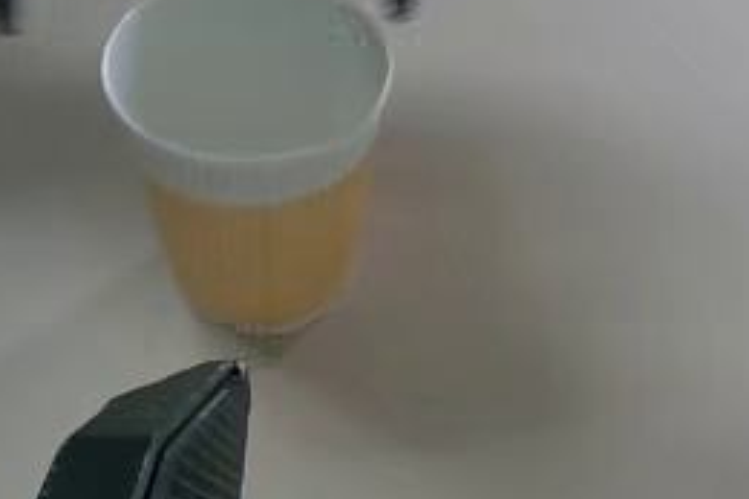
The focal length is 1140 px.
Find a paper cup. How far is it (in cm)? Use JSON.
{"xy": [243, 82], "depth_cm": 30.2}
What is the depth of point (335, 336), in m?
0.333
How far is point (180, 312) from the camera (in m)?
0.336
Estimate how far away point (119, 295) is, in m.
0.338
